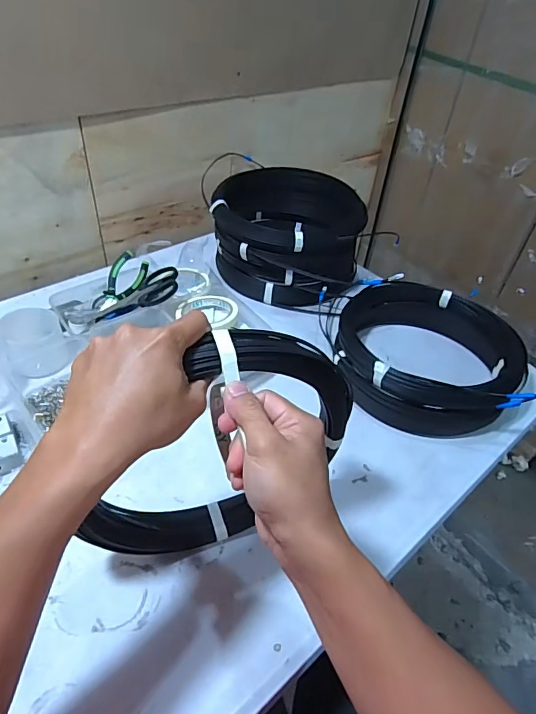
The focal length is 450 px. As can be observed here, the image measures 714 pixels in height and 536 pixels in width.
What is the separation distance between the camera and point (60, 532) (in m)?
0.262

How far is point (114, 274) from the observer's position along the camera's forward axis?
75.7cm

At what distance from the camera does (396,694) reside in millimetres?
284

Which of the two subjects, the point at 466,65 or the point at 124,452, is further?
the point at 466,65

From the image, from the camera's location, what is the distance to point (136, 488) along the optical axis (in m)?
0.559

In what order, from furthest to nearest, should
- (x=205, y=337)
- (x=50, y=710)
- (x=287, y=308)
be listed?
(x=287, y=308), (x=50, y=710), (x=205, y=337)

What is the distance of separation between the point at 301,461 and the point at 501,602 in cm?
118.6

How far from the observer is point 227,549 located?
50.8 cm

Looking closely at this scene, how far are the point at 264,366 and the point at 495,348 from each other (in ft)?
1.659

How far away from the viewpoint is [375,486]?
0.586 m

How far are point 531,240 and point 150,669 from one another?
4.244ft

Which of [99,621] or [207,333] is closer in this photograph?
[207,333]

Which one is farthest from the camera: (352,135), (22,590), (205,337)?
(352,135)

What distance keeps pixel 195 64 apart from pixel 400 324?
67.5 centimetres

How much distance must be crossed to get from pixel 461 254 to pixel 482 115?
14.78 inches

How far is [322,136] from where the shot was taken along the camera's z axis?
127.1 cm

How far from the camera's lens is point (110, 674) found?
41.6 cm

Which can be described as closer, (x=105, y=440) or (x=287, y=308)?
(x=105, y=440)

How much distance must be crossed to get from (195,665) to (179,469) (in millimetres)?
224

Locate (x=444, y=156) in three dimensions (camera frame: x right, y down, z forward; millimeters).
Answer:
(514, -585, 1314)

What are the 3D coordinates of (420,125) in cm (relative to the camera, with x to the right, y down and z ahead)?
(45.3, -68.8, 133.8)

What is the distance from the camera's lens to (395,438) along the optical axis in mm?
653

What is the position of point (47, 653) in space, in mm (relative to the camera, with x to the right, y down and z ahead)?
(-211, 284, 424)
